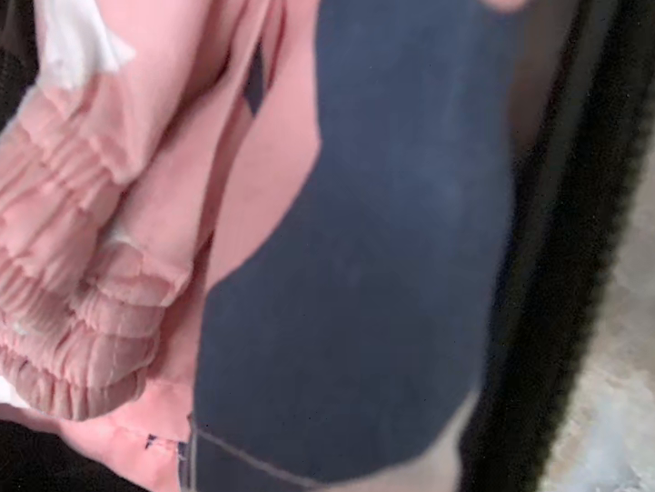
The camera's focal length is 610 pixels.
From where the camera is, is the spot at pixel [633, 309] the more distant one compared to the spot at pixel [139, 225]? Reply YES or NO.
Answer: YES.
Which is closer to the camera if you compare the spot at pixel [620, 288] and the spot at pixel [175, 381]?
Answer: The spot at pixel [175, 381].
Would you say the spot at pixel [249, 29] or the spot at pixel [79, 392] is farther from the camera?
Answer: The spot at pixel [79, 392].
Between the spot at pixel [633, 309] and the spot at pixel [139, 225], what's the distance?
Answer: 4.9 in.
So how far is the spot at pixel [249, 29] from the spot at pixel [79, 392]?
Answer: 2.7 in.
How much distance separates the camera from the spot at pixel [74, 365]?
Answer: 4.3 in.
